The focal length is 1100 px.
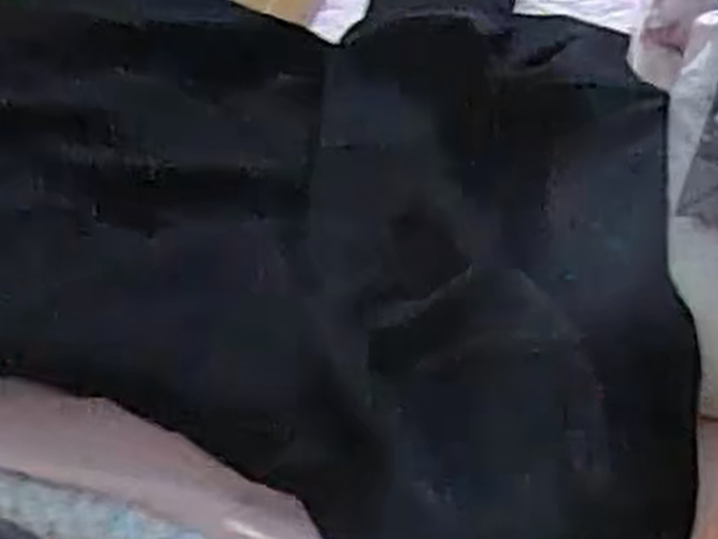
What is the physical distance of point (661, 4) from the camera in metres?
0.838

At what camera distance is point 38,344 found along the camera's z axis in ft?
2.358

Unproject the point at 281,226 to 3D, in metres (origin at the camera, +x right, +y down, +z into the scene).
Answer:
(-0.049, -0.028, 0.716)

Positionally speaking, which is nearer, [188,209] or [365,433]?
[365,433]

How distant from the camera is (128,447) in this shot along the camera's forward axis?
0.678 metres

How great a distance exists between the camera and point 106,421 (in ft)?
2.252

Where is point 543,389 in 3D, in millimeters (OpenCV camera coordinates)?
(107, 69, 636)

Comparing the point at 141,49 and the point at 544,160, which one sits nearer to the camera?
the point at 544,160

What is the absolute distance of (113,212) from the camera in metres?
0.756

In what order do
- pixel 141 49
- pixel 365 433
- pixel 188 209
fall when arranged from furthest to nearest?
pixel 141 49
pixel 188 209
pixel 365 433

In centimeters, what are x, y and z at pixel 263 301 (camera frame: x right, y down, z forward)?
(-6.0, 2.0, 70.2)

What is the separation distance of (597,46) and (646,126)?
11.0cm

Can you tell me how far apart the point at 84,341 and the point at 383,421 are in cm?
20.4

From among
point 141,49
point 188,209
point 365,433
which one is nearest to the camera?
point 365,433

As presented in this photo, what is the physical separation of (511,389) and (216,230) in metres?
0.223

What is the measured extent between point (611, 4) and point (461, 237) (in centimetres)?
30.3

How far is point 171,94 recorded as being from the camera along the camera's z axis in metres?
0.817

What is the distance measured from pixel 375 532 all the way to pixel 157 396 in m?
0.162

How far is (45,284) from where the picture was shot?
0.742 m

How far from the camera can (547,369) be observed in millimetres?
639

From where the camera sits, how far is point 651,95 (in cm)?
70.6

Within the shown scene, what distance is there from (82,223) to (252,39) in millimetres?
187
